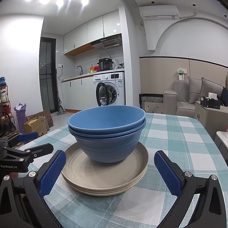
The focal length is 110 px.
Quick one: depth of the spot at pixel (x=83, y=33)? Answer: ~2.03 meters
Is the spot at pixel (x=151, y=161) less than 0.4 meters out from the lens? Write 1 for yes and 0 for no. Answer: 1
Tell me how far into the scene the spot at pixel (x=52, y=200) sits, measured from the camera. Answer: ~0.12 meters
